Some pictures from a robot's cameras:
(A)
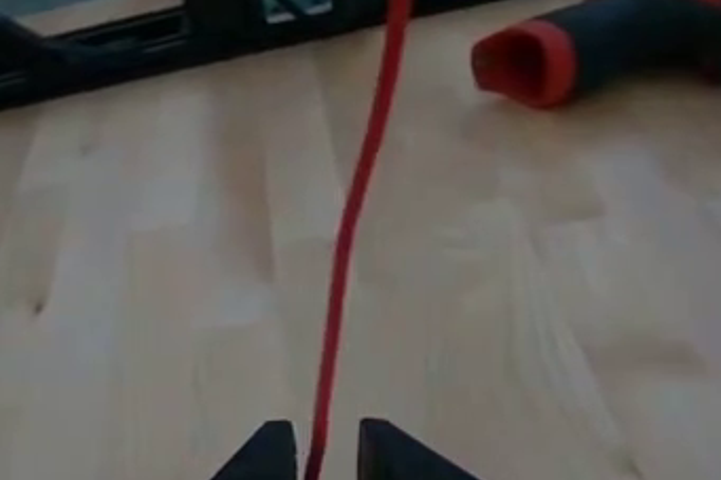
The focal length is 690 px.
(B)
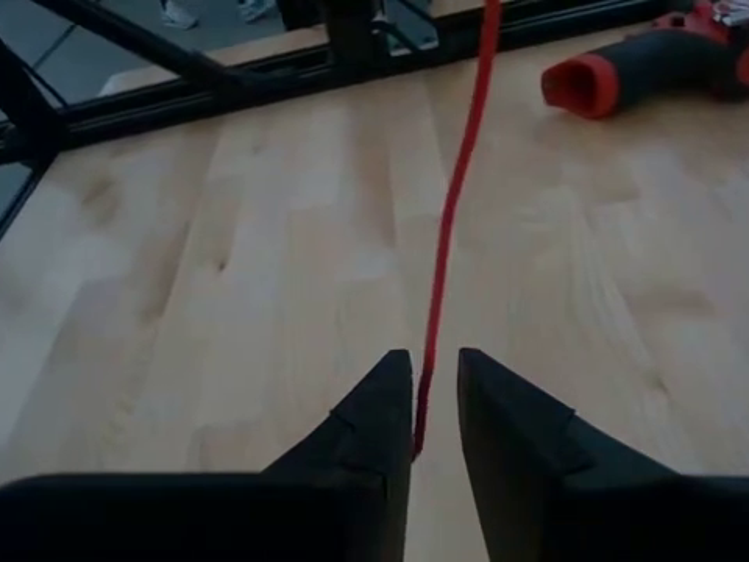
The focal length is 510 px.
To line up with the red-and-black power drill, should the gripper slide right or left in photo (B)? right
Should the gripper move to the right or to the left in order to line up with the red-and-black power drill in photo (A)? right
